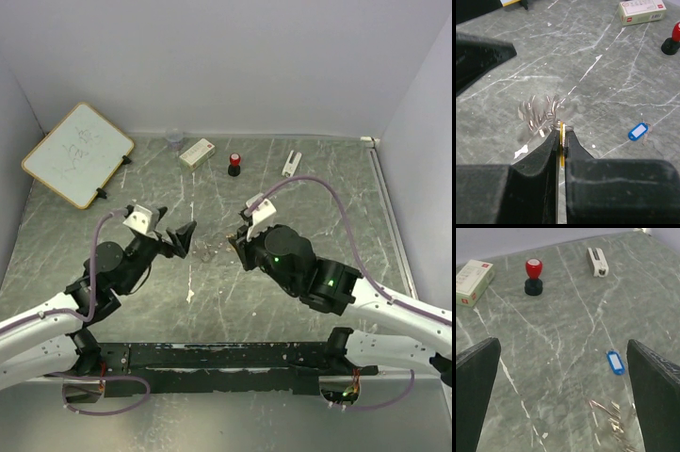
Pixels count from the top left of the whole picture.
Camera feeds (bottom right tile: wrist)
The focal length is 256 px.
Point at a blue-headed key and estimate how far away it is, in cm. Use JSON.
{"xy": [614, 361], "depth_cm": 45.3}
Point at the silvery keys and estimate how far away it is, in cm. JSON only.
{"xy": [616, 417], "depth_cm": 38.3}
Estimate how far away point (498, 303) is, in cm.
53.1
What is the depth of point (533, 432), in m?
0.355
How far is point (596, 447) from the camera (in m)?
0.350
